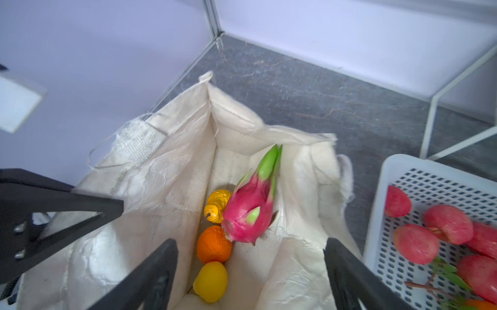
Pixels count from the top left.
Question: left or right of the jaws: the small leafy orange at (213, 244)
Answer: Left.

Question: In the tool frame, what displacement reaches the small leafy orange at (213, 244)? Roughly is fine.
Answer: 0.07 meters to the left / 0.21 meters down / 0.16 meters forward.

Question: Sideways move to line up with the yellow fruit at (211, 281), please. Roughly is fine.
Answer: 0.07 meters to the left.

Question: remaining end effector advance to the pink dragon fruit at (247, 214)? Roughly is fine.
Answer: 0.15 meters.

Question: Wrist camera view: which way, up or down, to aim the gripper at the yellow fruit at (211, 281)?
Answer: Down.

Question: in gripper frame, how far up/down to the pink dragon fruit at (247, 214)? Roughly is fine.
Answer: 0.14 meters down.

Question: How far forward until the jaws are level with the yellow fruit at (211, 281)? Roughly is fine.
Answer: 0.11 meters.

